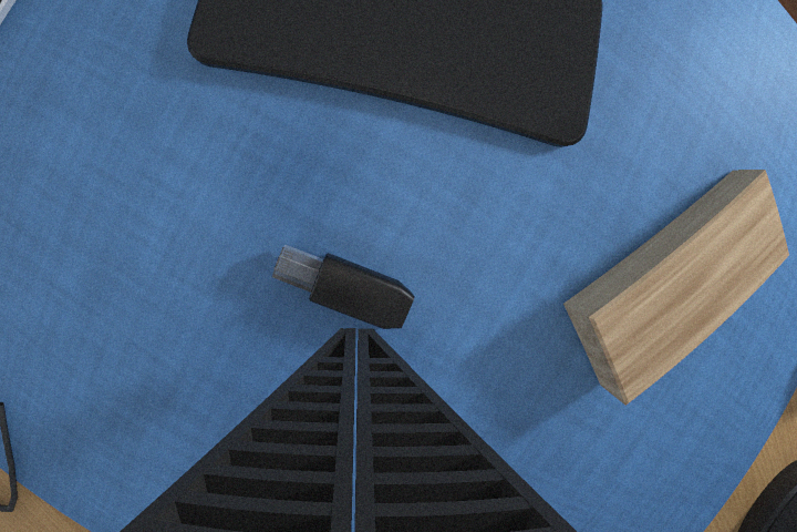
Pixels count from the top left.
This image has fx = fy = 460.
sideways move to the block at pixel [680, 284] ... right by 0.126 meters
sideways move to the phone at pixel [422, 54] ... right by 0.023 meters
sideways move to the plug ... left by 0.004 meters
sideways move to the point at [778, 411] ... right by 0.258 meters
